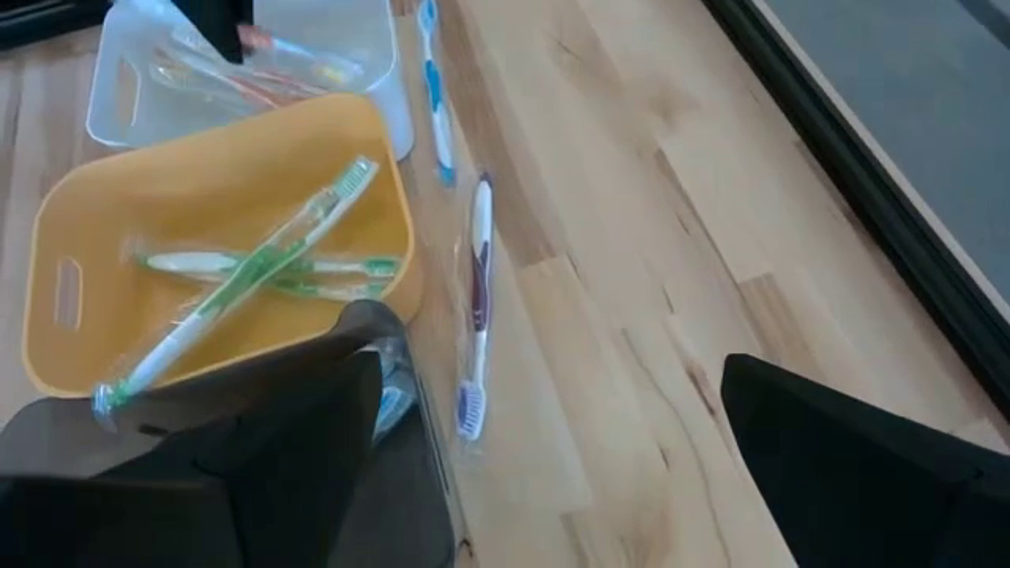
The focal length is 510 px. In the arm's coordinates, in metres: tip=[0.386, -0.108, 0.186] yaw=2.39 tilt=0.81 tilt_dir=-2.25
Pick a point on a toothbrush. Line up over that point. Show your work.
Toothbrush: pixel (471, 396)
Going straight down, the gripper lands at: (552, 474)
Gap right in the image ≈ -0.047 m
Gap up in the image ≈ 0.044 m
Image right, in the arm's axes = (cos(yaw), sin(yaw)) = (cos(2.39), sin(2.39)) = (-0.731, 0.683)
Image up, in the arm's axes = (-sin(yaw), cos(yaw)) = (-0.683, -0.731)
Move = gap right × image right + gap up × image up = -0.047 × (-0.731, 0.683) + 0.044 × (-0.683, -0.731) = (0.004, -0.064) m
New position = tip + move = (0.386, -0.108) + (0.004, -0.064) = (0.390, -0.172) m
Length of the move = √(0.004² + (-0.064)²) = 0.064 m
Lined up to begin with (within 0.02 m)? 0.064 ≥ 0.02, so no
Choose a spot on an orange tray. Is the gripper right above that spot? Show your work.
Orange tray: pixel (205, 190)
Going straight down, the gripper lands at: (552, 474)
Gap right in the image ≈ -0.217 m
Gap up in the image ≈ 0.171 m
Image right, in the arm's axes = (cos(yaw), sin(yaw)) = (cos(2.39), sin(2.39)) = (-0.731, 0.683)
Image up, in the arm's axes = (-sin(yaw), cos(yaw)) = (-0.683, -0.731)
Move = gap right × image right + gap up × image up = -0.217 × (-0.731, 0.683) + 0.171 × (-0.683, -0.731) = (0.042, -0.273) m
New position = tip + move = (0.386, -0.108) + (0.042, -0.273) = (0.428, -0.381) m
Length of the move = √(0.042² + (-0.273)²) = 0.276 m
Lined up (within 0.02 m)? 0.276 ≥ 0.02, so no
